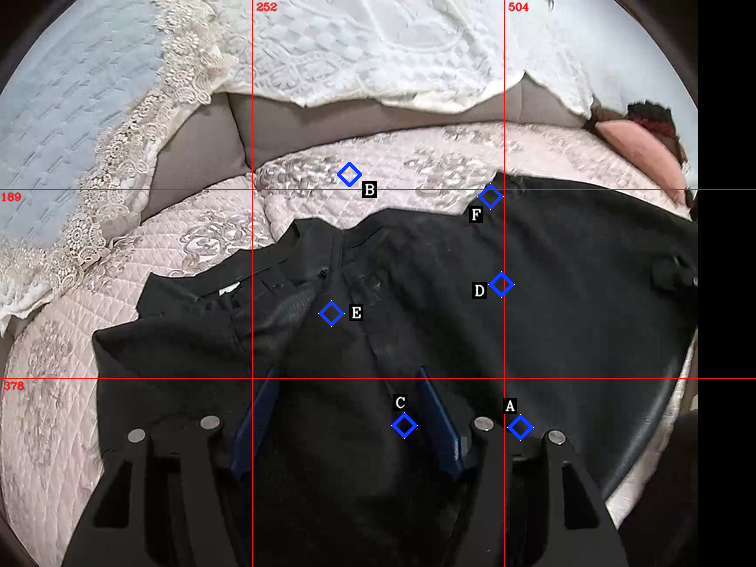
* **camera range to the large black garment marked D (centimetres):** 14.8
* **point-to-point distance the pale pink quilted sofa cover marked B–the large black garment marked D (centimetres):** 25.2
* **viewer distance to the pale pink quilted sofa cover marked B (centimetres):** 32.5
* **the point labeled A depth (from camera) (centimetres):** 9.5
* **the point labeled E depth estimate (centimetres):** 12.7
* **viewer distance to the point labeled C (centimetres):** 9.9
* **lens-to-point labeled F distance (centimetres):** 20.2
